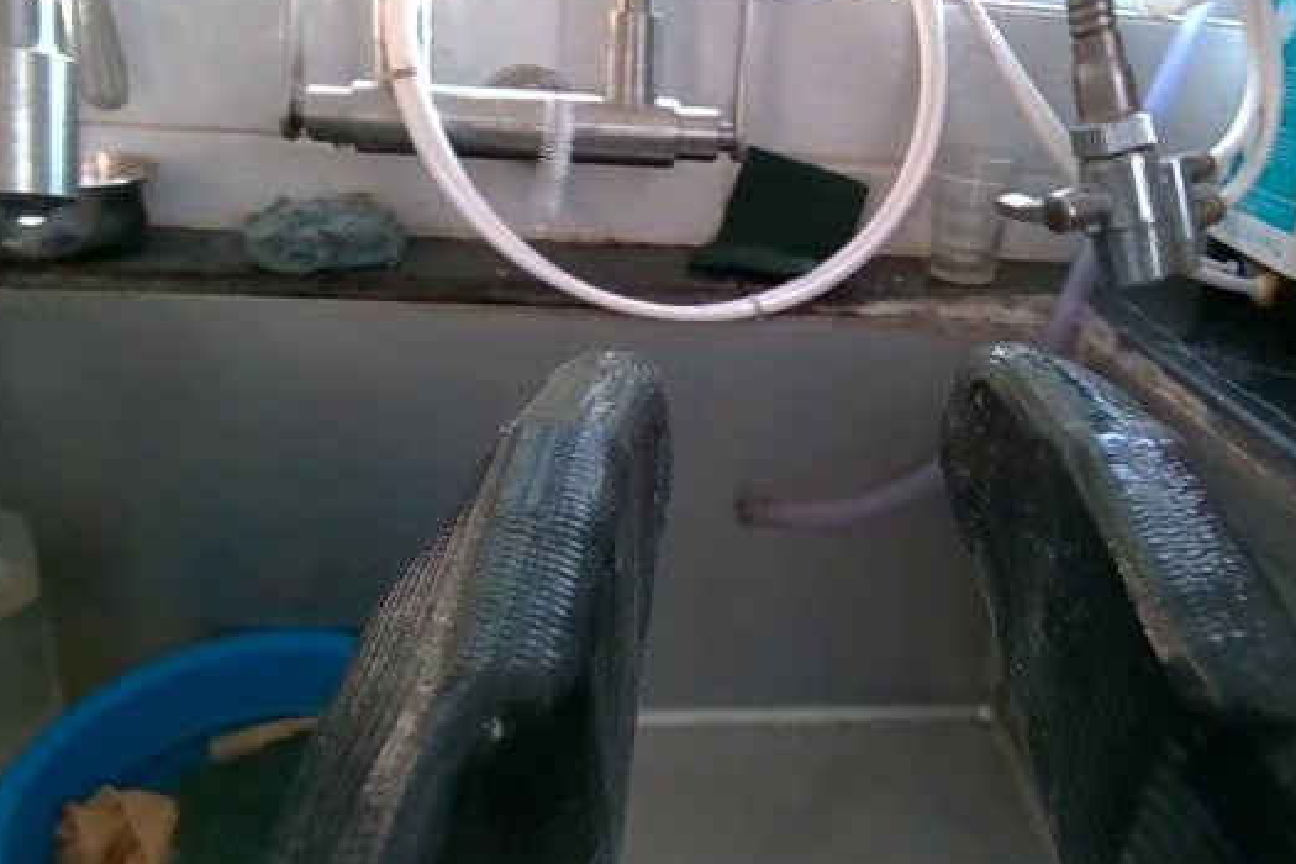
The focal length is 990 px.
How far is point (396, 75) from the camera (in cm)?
38.7
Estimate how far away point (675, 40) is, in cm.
43.6
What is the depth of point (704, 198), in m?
0.463
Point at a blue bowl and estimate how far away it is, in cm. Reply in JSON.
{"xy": [144, 729], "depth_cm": 41.0}
